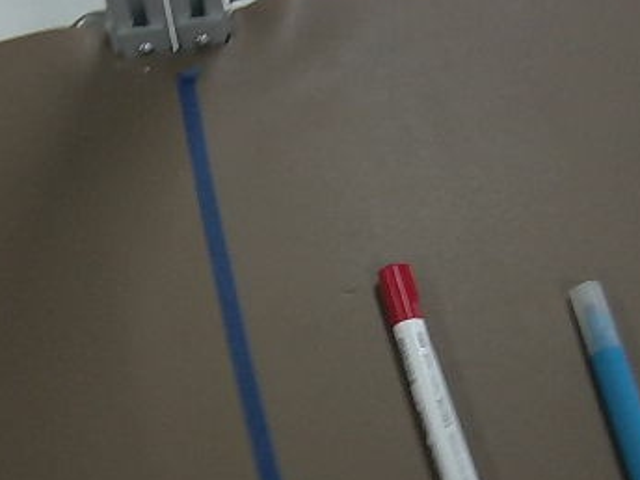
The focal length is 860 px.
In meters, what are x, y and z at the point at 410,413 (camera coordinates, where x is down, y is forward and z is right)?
(0.086, 0.426, 0.045)

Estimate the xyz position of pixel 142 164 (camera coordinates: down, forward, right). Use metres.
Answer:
(-0.042, 0.485, -0.100)

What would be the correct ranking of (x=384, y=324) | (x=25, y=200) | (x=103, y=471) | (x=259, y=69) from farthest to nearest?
(x=259, y=69) > (x=25, y=200) > (x=384, y=324) > (x=103, y=471)

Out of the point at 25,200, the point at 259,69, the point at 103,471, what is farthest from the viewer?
the point at 259,69

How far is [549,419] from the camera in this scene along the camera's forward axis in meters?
0.424

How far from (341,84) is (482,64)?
0.269ft

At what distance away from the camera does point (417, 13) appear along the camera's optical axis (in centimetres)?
52.2

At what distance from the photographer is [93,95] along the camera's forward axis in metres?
0.504

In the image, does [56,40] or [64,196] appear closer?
[64,196]

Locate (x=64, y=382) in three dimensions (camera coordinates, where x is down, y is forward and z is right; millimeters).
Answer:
(73, 435, -131)

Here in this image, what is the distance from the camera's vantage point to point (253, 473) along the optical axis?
0.415m

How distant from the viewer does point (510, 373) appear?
0.434 m

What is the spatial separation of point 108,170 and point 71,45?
0.089 m

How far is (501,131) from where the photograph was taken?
0.489 m

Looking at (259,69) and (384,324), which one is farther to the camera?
(259,69)

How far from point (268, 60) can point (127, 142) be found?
0.314 ft

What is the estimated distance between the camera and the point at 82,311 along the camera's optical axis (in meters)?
0.450

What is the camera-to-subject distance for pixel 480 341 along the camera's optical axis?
0.441 m

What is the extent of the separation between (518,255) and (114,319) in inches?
8.45

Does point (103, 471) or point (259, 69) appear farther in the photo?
point (259, 69)

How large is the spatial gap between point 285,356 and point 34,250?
15.0 centimetres

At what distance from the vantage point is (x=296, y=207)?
473 millimetres

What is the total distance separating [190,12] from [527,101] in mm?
198
